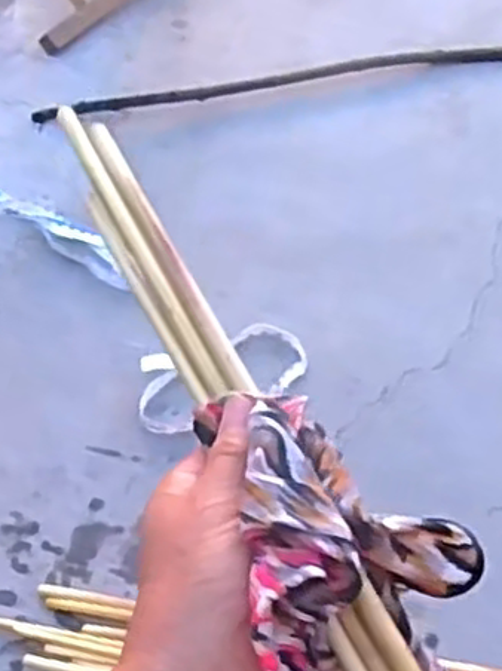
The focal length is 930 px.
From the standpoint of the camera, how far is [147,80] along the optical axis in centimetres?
125.9

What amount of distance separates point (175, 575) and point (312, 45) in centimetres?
109.6

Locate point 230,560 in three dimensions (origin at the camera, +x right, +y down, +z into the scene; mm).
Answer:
(-7, 79, 328)

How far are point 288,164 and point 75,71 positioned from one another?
0.326 metres

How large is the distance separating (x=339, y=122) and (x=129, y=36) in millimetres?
331

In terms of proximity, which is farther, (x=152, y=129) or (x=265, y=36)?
(x=265, y=36)

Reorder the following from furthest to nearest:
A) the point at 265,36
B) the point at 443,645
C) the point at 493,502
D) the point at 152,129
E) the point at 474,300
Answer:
1. the point at 265,36
2. the point at 152,129
3. the point at 474,300
4. the point at 493,502
5. the point at 443,645

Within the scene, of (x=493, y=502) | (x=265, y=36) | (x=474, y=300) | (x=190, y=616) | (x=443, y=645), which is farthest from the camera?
(x=265, y=36)

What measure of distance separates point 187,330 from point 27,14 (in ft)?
3.454

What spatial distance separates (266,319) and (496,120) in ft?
1.376

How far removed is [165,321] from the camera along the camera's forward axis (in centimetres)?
41.3

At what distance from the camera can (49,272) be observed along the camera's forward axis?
40.31 inches

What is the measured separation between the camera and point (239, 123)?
1205mm

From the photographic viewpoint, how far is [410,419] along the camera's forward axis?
932 mm

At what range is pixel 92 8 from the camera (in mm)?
1279

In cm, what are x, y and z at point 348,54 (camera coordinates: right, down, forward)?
(13.1, -38.4, 128.5)

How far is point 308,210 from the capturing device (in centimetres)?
113.1

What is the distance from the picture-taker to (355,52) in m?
1.290

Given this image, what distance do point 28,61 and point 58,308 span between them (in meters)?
0.431

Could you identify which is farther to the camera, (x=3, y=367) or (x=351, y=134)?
(x=351, y=134)

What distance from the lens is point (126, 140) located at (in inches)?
45.90

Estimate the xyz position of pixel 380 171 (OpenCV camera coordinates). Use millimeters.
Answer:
(158, -202, 1159)

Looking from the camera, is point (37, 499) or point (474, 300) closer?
point (37, 499)
